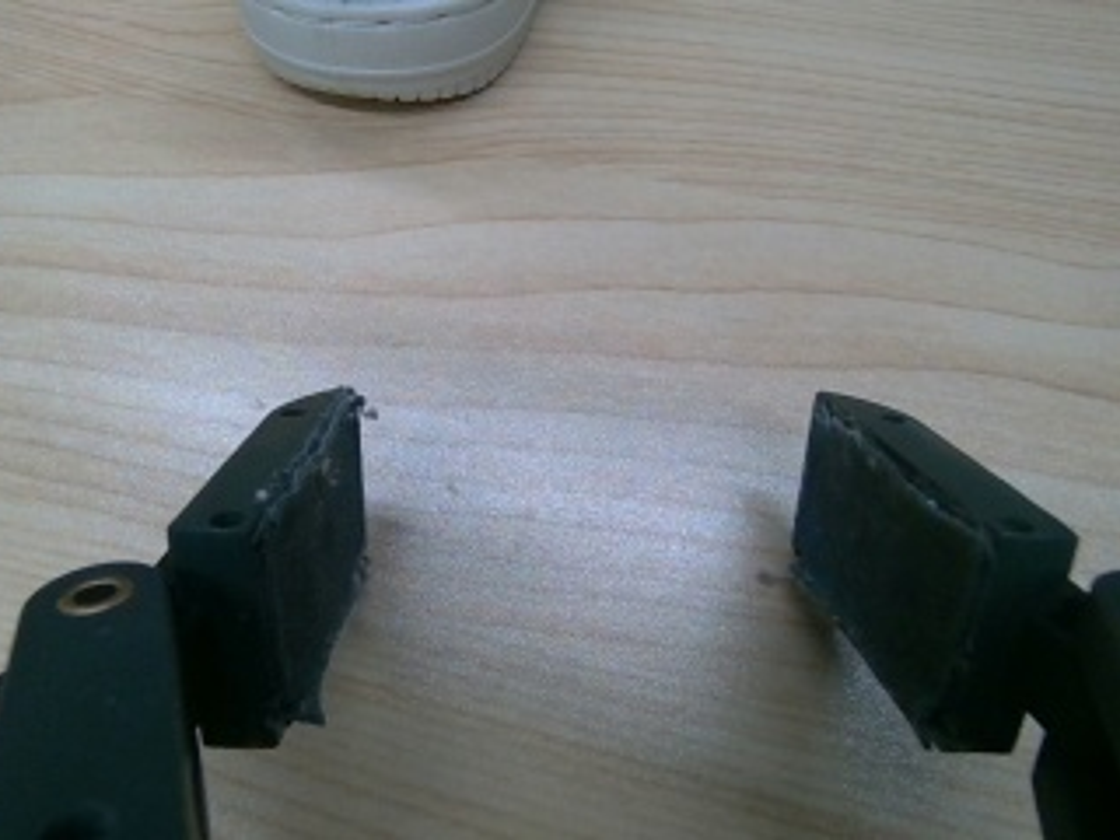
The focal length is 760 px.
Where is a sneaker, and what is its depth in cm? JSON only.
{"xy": [411, 50], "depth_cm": 13.8}
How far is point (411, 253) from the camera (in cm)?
13.3
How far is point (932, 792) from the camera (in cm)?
9.3
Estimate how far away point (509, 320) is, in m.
0.126
